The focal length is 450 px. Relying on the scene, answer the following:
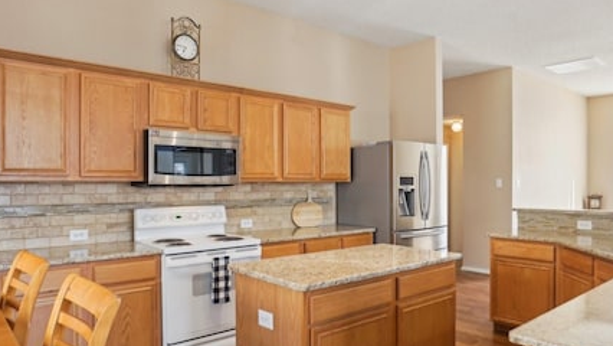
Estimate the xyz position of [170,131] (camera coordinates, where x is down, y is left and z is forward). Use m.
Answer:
(-0.30, 1.00, 3.48)

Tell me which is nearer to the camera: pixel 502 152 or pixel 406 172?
pixel 406 172

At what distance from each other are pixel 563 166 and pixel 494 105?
7.22 feet

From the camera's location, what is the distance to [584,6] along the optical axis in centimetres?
402

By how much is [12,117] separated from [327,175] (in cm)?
259

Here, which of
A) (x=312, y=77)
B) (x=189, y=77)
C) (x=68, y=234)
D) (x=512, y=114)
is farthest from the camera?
(x=512, y=114)

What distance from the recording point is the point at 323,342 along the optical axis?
6.78 feet

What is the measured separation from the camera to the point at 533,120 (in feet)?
21.7

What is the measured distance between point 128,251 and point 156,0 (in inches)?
81.3

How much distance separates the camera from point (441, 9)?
4.26 meters

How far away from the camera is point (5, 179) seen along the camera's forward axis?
2929 mm

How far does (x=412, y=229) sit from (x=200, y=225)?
2.09 meters

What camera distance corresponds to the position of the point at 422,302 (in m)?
2.52

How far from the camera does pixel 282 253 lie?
3.78 meters

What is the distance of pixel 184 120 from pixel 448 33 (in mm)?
3058

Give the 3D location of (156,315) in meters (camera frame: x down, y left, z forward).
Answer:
(0.95, 0.99, 3.09)

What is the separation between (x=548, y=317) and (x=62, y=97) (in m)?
3.08

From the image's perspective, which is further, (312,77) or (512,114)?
(512,114)

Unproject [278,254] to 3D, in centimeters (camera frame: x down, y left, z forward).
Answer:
(68, 22, 376)

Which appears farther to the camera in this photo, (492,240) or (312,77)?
(312,77)

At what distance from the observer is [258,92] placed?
4.05m

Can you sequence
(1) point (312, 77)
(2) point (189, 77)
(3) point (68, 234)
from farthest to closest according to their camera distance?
(1) point (312, 77) → (2) point (189, 77) → (3) point (68, 234)

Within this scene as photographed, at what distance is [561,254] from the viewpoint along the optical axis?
3365 millimetres
